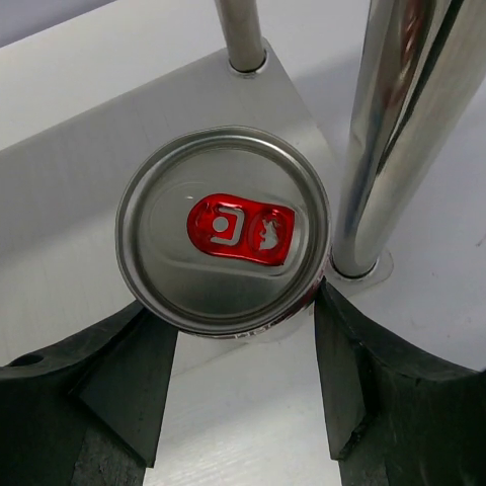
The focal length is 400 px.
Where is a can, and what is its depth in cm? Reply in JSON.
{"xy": [224, 225], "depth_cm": 10.7}
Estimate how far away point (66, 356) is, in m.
0.078
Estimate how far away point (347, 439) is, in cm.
8.6
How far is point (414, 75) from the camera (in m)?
0.073
